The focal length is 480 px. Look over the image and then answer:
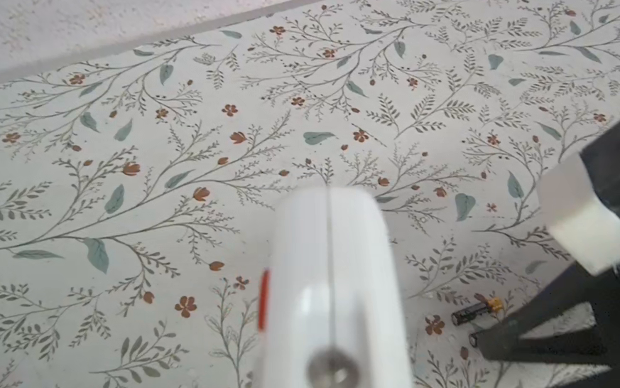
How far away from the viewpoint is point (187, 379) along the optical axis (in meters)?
0.35

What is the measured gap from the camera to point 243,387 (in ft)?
1.14

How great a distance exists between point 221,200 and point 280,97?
0.14m

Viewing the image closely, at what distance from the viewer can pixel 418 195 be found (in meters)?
0.45

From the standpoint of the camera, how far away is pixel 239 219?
0.43 meters

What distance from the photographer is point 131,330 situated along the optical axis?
372 mm

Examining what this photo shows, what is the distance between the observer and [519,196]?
456mm

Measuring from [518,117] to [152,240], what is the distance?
0.40 m

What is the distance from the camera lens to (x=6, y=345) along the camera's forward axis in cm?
36.3

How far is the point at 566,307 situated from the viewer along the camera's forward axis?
0.754 ft

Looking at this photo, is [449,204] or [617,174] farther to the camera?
[449,204]

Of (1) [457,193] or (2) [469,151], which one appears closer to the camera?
(1) [457,193]

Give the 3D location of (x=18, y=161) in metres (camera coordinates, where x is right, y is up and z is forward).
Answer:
(-0.275, 0.029, 0.464)

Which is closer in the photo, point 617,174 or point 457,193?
point 617,174

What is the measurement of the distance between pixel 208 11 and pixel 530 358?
0.54 meters

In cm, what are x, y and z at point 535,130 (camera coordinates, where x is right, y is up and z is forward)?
(24.7, 6.5, 51.1)

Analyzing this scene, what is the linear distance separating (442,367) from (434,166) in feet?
0.63
